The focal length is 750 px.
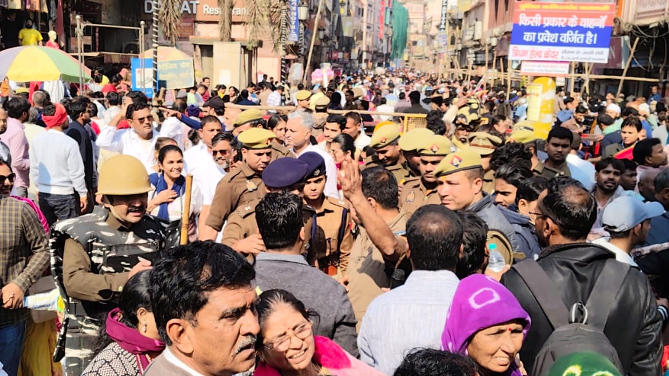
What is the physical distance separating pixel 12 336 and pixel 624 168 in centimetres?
520

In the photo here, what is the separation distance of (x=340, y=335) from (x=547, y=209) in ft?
3.78

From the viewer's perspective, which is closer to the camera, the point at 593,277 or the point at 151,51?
the point at 593,277

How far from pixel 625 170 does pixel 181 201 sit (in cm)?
387

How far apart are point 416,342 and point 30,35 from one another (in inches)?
953

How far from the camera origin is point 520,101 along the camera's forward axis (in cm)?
1964

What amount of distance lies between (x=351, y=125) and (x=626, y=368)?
20.7 feet

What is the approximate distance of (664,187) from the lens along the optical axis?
5.87 metres

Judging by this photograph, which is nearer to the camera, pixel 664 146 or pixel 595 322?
pixel 595 322

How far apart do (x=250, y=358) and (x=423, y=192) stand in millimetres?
3882

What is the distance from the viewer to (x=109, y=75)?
28.8 m

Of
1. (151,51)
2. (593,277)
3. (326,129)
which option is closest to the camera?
(593,277)

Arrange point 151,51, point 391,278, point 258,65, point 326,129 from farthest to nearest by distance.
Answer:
point 258,65, point 151,51, point 326,129, point 391,278

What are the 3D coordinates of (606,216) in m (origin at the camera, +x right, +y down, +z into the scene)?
(1.65, 0.18, 4.70)

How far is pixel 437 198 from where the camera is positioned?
5521mm

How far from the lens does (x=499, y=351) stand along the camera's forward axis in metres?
2.86

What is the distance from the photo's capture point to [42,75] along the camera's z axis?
9.42 metres

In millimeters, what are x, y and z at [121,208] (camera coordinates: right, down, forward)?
(-1179, 115, 4063)

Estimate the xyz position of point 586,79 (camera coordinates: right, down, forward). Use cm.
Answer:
(567, -244, 1751)

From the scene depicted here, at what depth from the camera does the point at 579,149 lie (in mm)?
10611

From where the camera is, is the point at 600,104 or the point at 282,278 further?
the point at 600,104

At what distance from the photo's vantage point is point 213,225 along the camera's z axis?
582 centimetres

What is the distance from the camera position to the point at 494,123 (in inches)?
459
